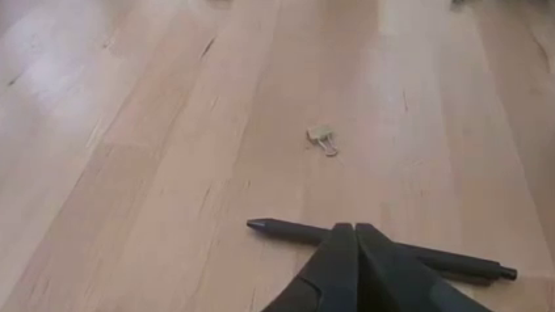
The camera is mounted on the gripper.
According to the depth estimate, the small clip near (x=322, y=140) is 28.7 cm from the camera.
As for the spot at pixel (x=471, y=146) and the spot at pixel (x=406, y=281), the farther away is the spot at pixel (x=471, y=146).
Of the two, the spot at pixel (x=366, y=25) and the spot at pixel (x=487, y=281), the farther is the spot at pixel (x=366, y=25).
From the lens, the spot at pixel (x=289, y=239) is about 23.2 cm away.
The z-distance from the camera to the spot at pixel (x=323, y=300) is 6.6 cm.
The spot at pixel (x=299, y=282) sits 7.4 cm from the camera.
